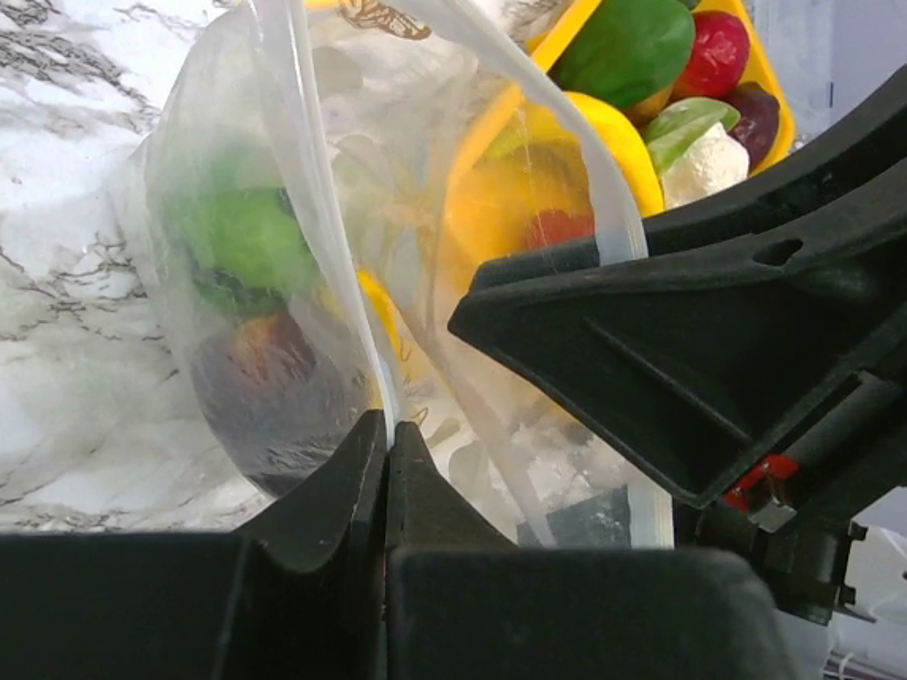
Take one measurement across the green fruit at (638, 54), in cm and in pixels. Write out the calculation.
Actual size ≈ 7.4 cm
Opposite edges: (590, 17), (673, 81)
Apparent size = √((673 − 590)² + (81 − 17)²) = 105 px
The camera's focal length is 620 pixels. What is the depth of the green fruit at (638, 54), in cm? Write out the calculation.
Depth = focal length × actual size ÷ apparent size = 620 × 7.4 ÷ 105 = 43.7 cm
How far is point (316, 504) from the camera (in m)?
0.09
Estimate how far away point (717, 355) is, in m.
0.14
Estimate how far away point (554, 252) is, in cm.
17.2
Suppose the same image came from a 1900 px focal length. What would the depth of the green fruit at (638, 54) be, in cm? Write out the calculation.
Depth = focal length × actual size ÷ apparent size = 1900 × 7.4 ÷ 105 = 133.9 cm
